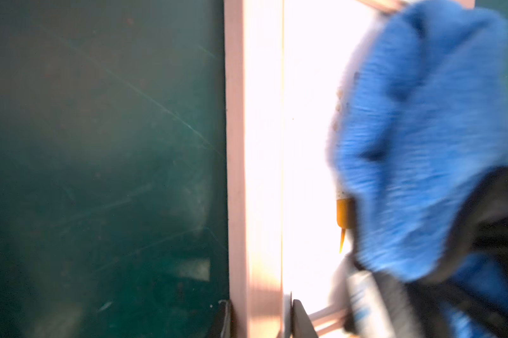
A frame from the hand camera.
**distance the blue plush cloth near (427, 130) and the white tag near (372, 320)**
8 centimetres

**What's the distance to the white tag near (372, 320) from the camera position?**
10 centimetres

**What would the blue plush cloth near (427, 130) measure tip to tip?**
11 centimetres

